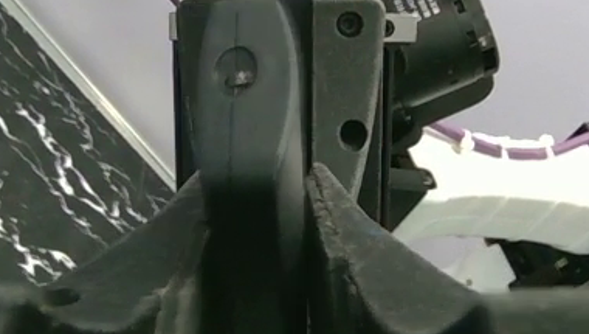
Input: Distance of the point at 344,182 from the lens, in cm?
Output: 19.0 cm
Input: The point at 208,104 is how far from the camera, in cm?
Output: 8.9 cm
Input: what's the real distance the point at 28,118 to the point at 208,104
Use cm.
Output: 68.4 cm
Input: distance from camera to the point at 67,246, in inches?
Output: 25.9 in
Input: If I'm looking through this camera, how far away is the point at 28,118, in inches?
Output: 28.1 in
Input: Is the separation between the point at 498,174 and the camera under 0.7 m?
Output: yes
